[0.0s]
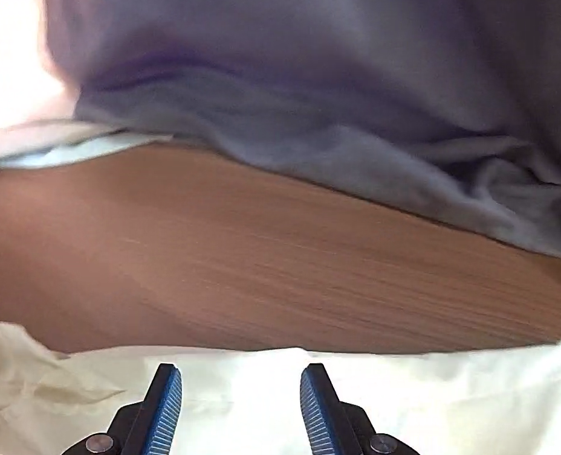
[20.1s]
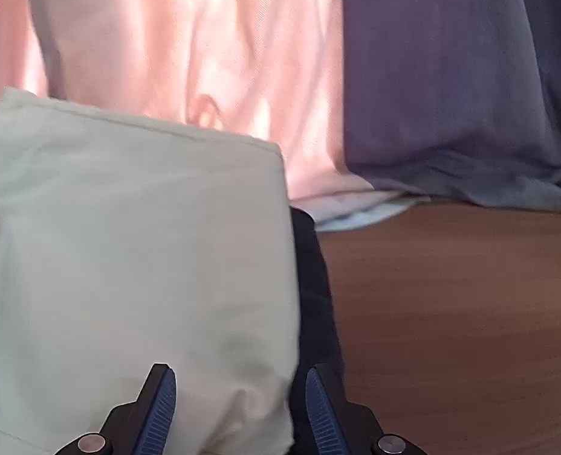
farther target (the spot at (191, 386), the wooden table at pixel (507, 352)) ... the wooden table at pixel (507, 352)
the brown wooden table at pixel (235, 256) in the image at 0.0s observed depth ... 234 mm
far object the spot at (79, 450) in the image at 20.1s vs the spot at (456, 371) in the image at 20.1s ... the spot at (456, 371) in the image at 20.1s
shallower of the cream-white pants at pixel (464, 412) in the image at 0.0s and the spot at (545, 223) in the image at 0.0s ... the cream-white pants at pixel (464, 412) in the image at 0.0s
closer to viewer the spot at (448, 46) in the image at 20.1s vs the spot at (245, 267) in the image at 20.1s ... the spot at (245, 267) in the image at 20.1s
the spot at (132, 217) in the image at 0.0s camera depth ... 258 mm
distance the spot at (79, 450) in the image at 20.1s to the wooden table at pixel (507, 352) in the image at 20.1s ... 344 mm
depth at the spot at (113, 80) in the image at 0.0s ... 285 mm
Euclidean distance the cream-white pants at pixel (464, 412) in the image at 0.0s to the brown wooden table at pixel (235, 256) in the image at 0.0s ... 167 mm
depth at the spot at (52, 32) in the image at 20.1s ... 251 mm
